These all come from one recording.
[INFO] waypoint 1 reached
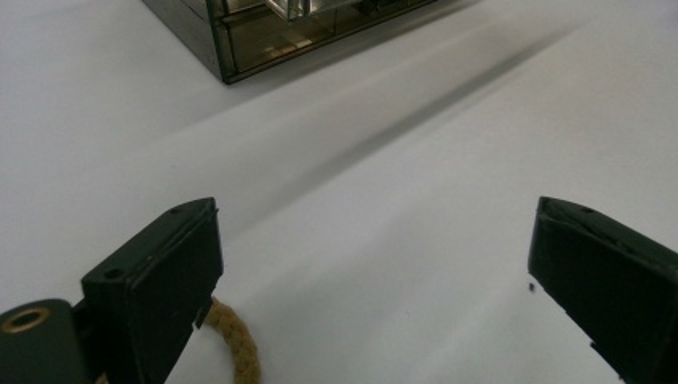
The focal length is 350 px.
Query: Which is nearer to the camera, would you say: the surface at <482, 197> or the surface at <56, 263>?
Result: surface at <56, 263>
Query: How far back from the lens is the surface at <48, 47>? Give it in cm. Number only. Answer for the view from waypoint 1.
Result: 20.2
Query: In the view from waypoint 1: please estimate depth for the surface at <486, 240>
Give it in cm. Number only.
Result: 15.5
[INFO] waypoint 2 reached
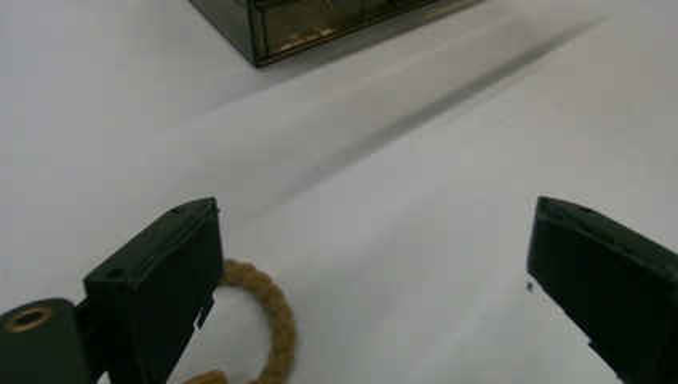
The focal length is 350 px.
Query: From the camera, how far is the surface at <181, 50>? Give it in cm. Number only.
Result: 20.6
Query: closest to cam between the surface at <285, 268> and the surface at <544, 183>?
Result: surface at <285, 268>
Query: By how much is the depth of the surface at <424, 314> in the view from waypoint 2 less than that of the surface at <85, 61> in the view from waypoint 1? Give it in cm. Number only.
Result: 6.5
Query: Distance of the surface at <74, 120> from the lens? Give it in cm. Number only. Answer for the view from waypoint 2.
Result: 16.9
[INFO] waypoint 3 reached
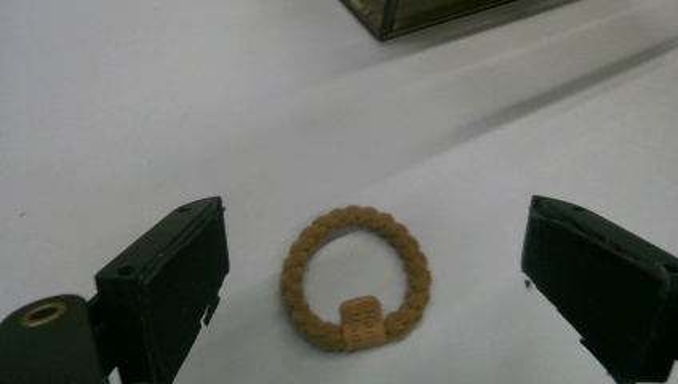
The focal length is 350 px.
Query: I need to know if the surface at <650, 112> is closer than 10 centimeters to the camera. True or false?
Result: false
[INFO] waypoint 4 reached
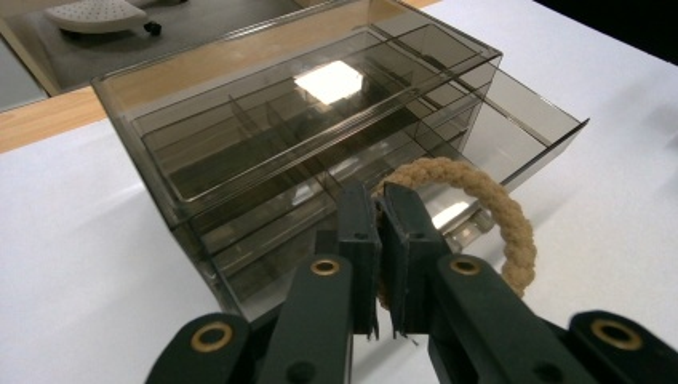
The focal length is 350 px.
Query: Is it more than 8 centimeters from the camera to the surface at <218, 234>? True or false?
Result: true
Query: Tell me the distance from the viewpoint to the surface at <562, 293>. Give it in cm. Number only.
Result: 24.4
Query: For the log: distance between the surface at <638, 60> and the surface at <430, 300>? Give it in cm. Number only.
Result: 53.5
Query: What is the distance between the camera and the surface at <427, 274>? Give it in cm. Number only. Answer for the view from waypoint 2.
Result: 14.2
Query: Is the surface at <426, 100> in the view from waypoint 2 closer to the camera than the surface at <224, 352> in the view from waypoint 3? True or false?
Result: false
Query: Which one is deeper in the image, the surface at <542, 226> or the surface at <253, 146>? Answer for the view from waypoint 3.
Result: surface at <253, 146>
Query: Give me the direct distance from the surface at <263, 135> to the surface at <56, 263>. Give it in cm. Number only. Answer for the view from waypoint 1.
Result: 10.1
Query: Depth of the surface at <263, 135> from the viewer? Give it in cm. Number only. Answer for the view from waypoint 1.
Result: 17.8
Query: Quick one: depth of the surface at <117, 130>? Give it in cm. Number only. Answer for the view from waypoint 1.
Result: 17.1
